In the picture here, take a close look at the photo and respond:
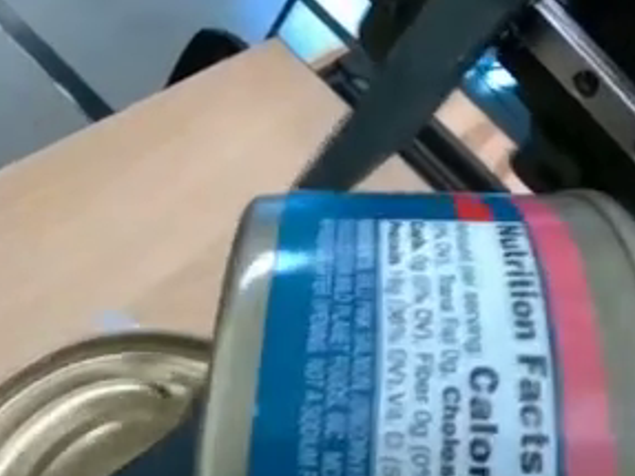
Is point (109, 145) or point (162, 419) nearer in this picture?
point (162, 419)

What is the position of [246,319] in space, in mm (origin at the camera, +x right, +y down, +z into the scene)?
(-7, 8, 71)

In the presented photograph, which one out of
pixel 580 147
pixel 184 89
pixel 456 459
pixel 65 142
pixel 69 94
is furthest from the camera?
pixel 69 94

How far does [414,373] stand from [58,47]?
1579mm

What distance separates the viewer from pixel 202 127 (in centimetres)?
34.5

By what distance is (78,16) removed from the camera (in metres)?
1.574

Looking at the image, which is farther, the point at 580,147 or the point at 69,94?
the point at 69,94

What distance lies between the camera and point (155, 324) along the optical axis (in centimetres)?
27.4

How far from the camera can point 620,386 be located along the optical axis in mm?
64

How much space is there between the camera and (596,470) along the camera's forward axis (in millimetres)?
61

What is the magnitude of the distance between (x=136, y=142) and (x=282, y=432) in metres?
0.272

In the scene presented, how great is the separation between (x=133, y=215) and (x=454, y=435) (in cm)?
25.0

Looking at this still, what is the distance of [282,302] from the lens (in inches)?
2.80

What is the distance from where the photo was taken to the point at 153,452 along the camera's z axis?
0.268 ft

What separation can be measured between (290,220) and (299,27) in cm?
36.1

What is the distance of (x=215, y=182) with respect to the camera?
330 mm

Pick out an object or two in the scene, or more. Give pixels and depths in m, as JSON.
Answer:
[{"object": "tilted salmon can", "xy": [465, 446], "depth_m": 0.063}]

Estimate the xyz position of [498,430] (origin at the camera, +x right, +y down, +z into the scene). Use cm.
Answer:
(1.6, 1.7, 6.3)
